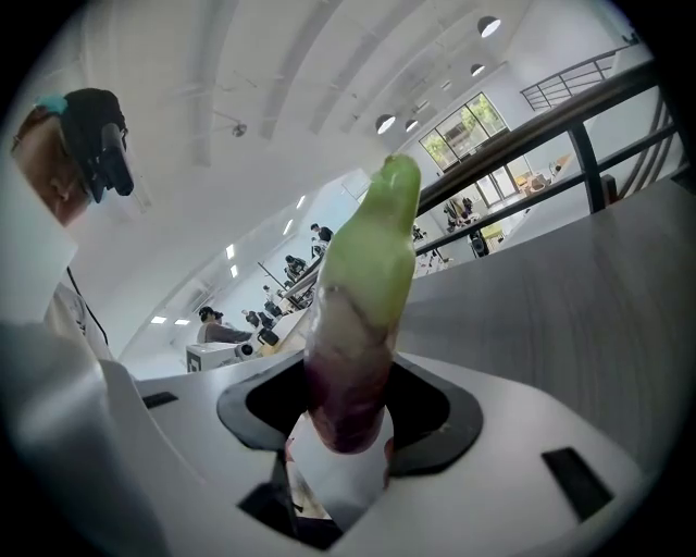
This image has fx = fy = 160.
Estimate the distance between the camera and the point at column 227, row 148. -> 2.04 metres
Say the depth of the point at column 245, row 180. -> 2.36 metres
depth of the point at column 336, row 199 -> 6.64 metres
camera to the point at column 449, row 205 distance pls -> 6.40 metres
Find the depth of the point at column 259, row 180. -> 2.54 metres
